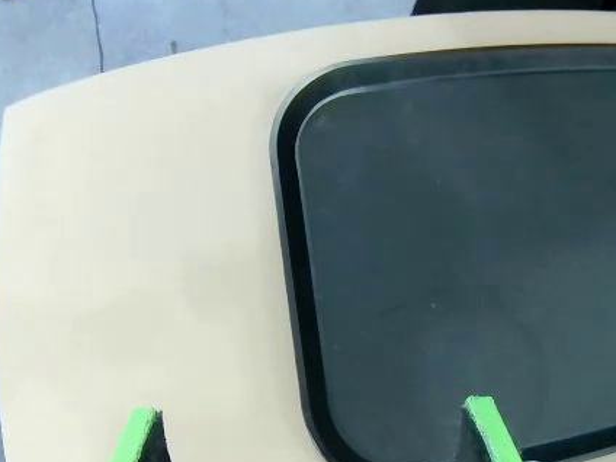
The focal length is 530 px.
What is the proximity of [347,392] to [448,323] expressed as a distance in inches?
2.78

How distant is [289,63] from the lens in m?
0.350

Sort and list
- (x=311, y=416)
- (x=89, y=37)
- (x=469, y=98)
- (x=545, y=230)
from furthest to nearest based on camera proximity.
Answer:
(x=89, y=37), (x=469, y=98), (x=545, y=230), (x=311, y=416)

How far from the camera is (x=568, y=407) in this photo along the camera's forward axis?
0.273 meters

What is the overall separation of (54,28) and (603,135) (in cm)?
164.6

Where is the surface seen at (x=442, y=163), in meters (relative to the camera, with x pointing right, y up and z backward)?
(0.083, 0.043, -0.318)

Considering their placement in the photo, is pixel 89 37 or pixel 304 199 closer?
pixel 304 199

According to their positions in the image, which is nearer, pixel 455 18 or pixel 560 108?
pixel 560 108

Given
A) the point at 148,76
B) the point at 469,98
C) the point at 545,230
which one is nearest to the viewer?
the point at 545,230

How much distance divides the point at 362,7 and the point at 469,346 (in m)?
1.273

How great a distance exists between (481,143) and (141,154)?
224mm

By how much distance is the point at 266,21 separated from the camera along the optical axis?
137.9 cm

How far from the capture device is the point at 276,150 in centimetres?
31.6

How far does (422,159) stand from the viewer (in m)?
0.320

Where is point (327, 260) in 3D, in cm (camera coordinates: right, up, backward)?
(1.2, -1.7, -31.0)

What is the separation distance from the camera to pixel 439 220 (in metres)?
0.310

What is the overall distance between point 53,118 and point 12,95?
4.369ft

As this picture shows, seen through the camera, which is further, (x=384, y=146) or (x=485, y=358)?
(x=384, y=146)

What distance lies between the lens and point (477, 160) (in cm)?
31.7

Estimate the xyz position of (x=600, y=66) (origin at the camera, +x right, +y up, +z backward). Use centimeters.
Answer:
(21.0, 12.3, -32.7)

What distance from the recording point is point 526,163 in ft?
1.030

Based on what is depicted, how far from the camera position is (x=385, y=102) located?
1.090 ft

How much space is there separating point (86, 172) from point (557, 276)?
1.041ft
